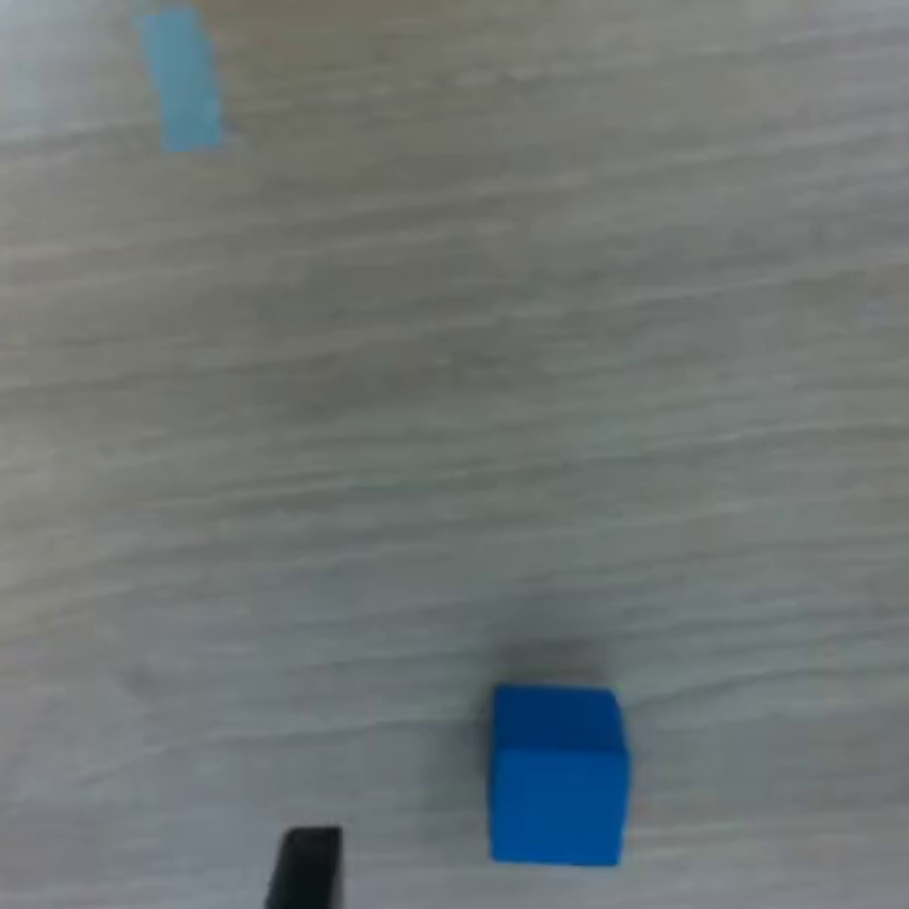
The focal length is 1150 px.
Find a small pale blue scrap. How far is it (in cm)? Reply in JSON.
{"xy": [175, 38], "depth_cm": 20.2}
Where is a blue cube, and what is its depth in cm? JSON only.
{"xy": [561, 758], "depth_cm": 21.8}
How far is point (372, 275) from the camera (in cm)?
21.5
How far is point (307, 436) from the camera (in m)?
0.225
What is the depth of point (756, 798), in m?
0.252
